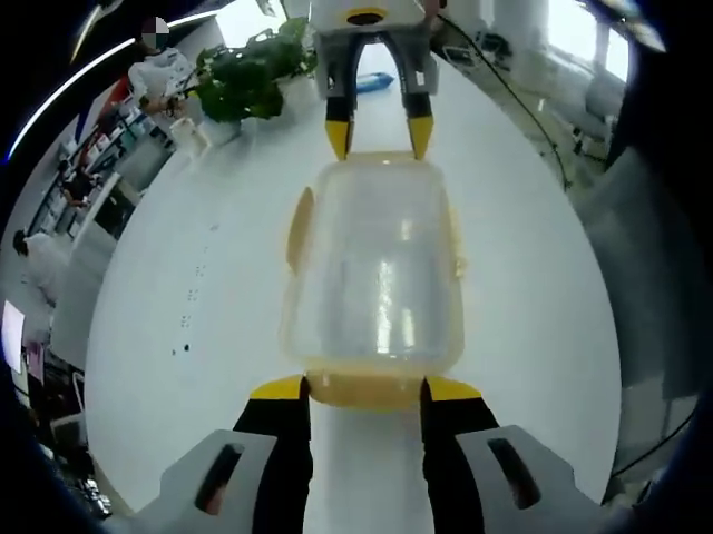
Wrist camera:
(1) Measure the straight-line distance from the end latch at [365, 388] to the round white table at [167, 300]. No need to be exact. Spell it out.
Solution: thirty-nine centimetres
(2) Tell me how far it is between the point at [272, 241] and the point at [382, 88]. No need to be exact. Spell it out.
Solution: fifty-six centimetres
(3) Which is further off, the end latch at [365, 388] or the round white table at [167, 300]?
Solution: the round white table
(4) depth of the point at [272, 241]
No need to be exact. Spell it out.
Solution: thirty-one centimetres
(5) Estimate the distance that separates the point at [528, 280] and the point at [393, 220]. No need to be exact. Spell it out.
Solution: eighteen centimetres
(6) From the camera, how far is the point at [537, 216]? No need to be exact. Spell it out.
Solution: twenty-six centimetres
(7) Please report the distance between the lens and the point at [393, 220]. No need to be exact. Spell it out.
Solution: twenty-two centimetres
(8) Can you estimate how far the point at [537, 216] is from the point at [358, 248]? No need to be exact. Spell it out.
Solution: twenty-six centimetres
